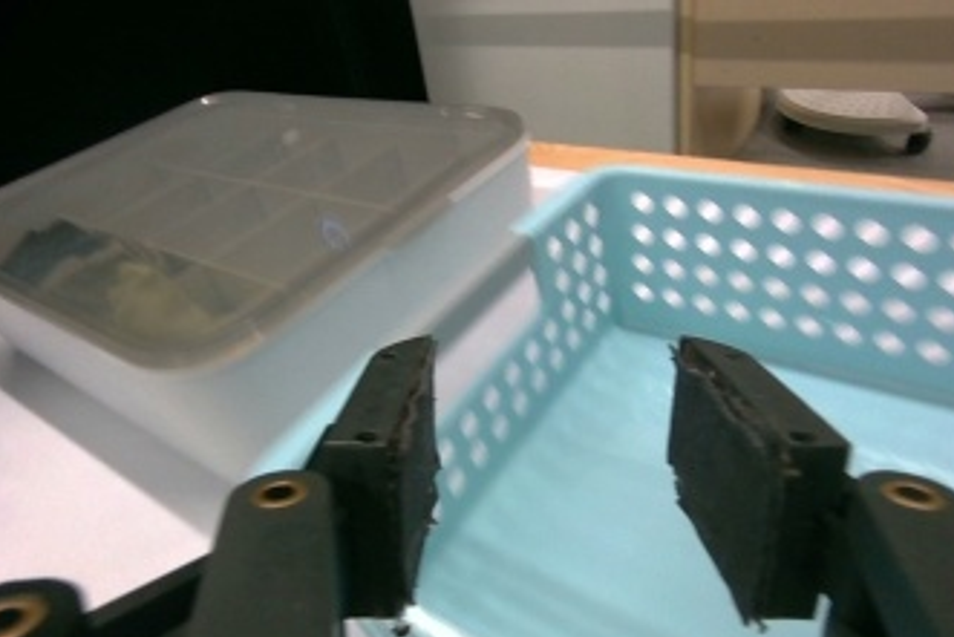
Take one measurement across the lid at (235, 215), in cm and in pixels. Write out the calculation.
Real size: about 25.4 cm
Edge pixels: (29, 308), (479, 107)
Apparent size = sqrt((479 - 29)^2 + (308 - 107)^2) = 493 px
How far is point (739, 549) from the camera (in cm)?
7.8
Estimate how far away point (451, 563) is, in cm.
22.7
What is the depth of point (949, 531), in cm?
6.1
